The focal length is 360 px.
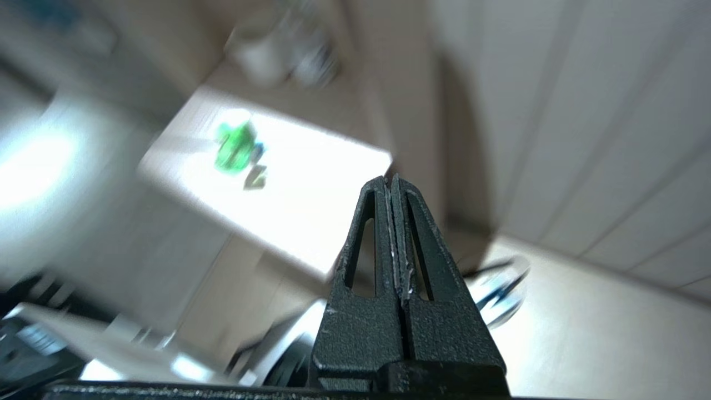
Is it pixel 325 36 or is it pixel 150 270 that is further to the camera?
pixel 150 270

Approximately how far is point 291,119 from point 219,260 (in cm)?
102.6

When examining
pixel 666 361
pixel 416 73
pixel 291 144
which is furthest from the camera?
pixel 666 361

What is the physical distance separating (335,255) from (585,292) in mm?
914

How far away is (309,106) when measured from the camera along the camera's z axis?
66.7 cm

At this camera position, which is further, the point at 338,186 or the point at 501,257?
the point at 501,257

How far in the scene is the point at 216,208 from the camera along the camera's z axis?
627 mm

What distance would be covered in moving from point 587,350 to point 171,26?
1285mm

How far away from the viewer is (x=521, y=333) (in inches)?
42.13

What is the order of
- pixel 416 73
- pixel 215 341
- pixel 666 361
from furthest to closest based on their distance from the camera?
pixel 215 341 → pixel 666 361 → pixel 416 73

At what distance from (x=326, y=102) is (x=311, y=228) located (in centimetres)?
24.8

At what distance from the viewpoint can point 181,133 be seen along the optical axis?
0.737 m

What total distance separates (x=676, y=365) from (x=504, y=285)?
18.01 inches

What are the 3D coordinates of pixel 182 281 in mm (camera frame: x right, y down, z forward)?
(-727, 333, 1482)

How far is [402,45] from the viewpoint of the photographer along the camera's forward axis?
389 millimetres

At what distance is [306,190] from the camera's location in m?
0.589

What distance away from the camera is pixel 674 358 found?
0.940m

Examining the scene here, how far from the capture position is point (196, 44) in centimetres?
68.2

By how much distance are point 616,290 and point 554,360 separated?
10.91 inches

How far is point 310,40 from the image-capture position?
0.551 meters

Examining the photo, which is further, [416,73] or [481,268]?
[481,268]

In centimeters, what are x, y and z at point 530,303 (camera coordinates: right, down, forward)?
(53.4, 31.4, 109.3)

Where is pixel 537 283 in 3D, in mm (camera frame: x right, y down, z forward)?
(563, 256, 1107)
